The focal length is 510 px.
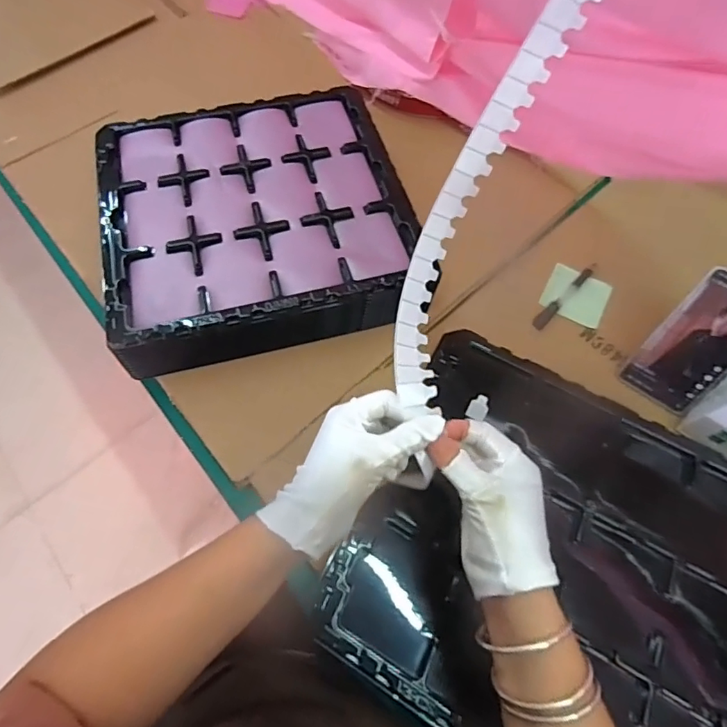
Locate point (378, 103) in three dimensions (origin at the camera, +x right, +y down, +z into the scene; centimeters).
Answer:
(2.4, -42.3, 79.1)

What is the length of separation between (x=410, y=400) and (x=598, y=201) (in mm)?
553

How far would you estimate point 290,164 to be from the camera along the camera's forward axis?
2.092 ft

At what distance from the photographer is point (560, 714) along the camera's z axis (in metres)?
0.374

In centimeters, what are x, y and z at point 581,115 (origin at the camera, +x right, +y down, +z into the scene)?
(31.3, -36.3, 74.0)

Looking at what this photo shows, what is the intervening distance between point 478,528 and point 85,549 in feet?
4.155

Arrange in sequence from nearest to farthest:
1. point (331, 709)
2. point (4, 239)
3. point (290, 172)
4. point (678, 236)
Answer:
point (331, 709) < point (290, 172) < point (678, 236) < point (4, 239)

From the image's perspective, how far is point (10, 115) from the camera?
2.413 feet

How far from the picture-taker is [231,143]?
0.645 m

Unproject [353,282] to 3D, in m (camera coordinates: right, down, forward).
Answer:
(-0.014, -0.095, 0.577)

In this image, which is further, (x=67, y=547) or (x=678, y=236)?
(x=67, y=547)

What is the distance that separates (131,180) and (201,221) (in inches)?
4.58

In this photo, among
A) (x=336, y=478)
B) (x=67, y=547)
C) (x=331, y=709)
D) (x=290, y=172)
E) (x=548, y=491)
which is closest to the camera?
(x=336, y=478)

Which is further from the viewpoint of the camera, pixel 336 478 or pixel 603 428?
pixel 603 428

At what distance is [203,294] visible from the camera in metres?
0.561

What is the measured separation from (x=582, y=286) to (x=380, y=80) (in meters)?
0.429

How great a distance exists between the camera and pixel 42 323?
1.508 m

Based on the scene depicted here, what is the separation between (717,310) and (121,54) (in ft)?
3.186

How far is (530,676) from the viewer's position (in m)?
0.383

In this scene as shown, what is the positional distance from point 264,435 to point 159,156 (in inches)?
15.15

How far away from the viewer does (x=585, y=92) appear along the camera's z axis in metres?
0.706

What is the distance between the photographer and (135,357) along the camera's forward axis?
1.952 feet

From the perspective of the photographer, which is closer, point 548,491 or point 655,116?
point 548,491
